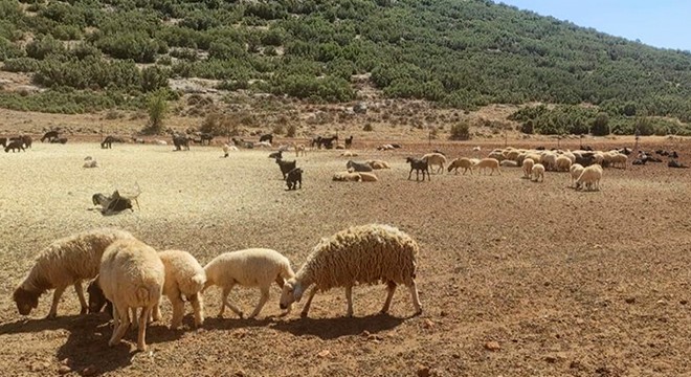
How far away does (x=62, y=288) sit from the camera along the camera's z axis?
9953 mm

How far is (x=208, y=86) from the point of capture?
7262cm

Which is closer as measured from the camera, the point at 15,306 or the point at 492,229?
the point at 15,306

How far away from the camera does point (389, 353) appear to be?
8.22 metres

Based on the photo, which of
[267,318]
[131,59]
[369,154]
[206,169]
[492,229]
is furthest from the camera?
[131,59]

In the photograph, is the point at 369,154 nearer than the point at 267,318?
No

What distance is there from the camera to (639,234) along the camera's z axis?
640 inches

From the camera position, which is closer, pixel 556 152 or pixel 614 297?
pixel 614 297

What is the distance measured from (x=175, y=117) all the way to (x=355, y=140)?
18231 mm

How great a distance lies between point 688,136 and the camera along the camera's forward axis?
216 feet

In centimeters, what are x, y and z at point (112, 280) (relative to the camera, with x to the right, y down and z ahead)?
(-306, 120, 848)

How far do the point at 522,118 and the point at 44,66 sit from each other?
169 feet

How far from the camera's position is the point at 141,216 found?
54.9 feet

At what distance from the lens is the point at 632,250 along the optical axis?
14109mm

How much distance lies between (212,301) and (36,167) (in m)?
18.9

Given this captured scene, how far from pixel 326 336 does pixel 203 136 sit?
38701 millimetres

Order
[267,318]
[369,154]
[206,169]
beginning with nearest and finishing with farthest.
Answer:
1. [267,318]
2. [206,169]
3. [369,154]

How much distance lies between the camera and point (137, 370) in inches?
306

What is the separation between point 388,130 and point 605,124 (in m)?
23.5

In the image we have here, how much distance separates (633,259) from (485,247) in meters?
3.05

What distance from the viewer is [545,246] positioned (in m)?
14.7

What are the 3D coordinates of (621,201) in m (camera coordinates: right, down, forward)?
(9.40, 0.45, 22.00)

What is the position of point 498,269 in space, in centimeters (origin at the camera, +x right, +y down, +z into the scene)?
(296, 157, 1248)
